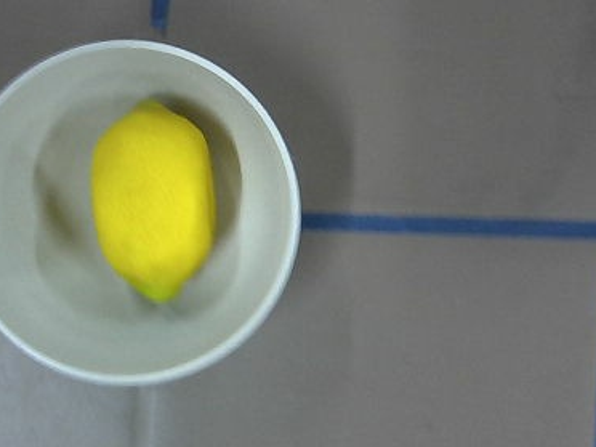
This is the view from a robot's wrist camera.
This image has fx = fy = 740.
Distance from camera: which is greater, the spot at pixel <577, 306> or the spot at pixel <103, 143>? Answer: spot at pixel <577, 306>
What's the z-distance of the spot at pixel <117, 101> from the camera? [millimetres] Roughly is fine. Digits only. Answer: 353
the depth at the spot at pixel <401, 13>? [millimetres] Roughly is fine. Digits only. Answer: 380
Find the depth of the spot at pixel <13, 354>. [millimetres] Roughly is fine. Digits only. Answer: 382
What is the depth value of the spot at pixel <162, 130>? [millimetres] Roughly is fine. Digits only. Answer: 333
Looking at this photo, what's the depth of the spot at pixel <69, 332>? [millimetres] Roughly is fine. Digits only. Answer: 341
